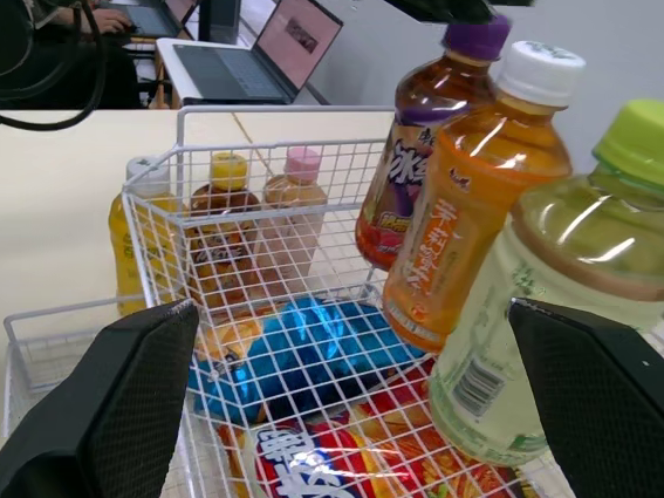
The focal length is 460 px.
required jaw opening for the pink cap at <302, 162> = 3 centimeters.
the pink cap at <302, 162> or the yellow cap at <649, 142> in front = The yellow cap.
